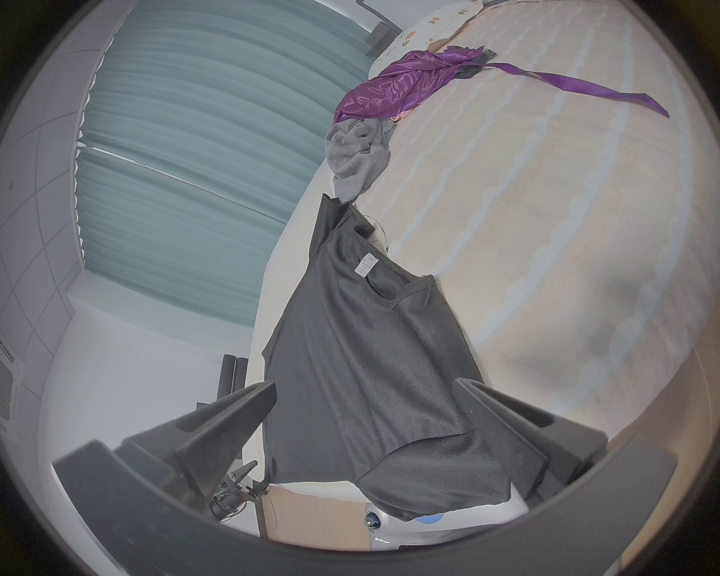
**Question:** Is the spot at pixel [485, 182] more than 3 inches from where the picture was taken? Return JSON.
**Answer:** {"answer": true}

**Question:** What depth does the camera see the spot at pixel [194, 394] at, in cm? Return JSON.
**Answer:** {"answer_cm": 159.1}

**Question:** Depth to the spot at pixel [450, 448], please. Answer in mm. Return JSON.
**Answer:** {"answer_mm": 109}

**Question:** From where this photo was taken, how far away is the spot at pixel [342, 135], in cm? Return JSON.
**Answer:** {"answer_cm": 35.5}

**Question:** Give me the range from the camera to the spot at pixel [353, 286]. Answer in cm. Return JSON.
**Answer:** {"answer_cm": 30.0}

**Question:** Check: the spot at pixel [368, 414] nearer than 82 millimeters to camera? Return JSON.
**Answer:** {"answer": false}

